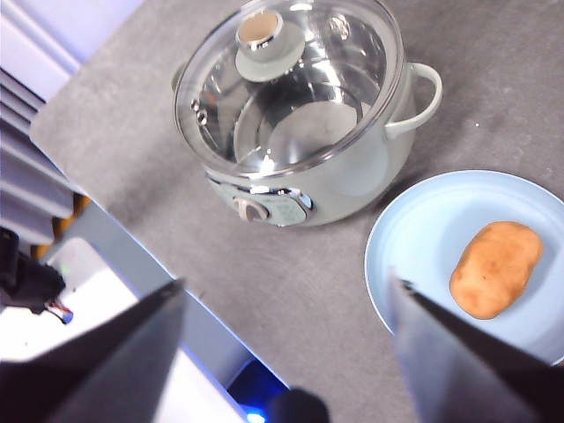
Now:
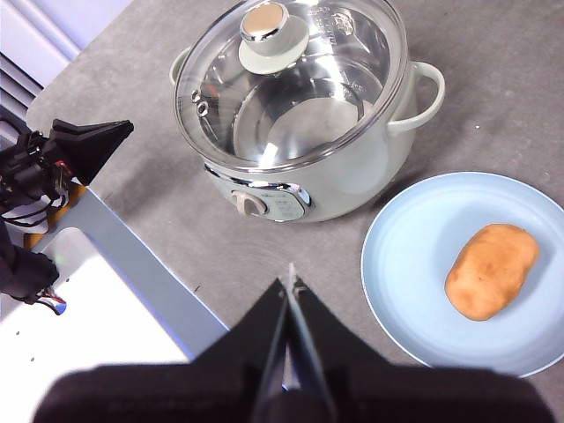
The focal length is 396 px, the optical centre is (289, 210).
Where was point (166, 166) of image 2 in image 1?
[169, 175]
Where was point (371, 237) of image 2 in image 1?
[374, 238]
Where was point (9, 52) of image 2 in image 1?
[9, 66]
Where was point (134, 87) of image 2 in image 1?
[135, 98]
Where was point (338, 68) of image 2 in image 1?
[336, 72]
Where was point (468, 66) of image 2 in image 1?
[465, 65]
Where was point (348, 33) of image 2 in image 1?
[344, 37]
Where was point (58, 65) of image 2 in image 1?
[59, 79]
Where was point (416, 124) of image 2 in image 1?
[415, 125]
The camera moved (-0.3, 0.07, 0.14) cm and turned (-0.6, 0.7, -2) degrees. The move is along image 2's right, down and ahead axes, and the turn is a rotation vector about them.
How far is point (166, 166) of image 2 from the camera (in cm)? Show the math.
In image 1: (169, 175)
Lens distortion: small
With the camera's turn undone = (169, 175) rotated by (0.6, -0.7, 2) degrees = (165, 166)
Parallax in x = 165 − 166 = -1 px, too small to triangulate
Estimated depth ≈ 57.6 cm
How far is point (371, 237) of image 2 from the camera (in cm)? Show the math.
In image 1: (374, 238)
Lens distortion: small
With the camera's turn undone = (374, 238) rotated by (0.6, -0.7, 2) degrees = (368, 237)
Parallax in x = 368 − 371 = -3 px, too small to triangulate
Estimated depth ≈ 41.5 cm
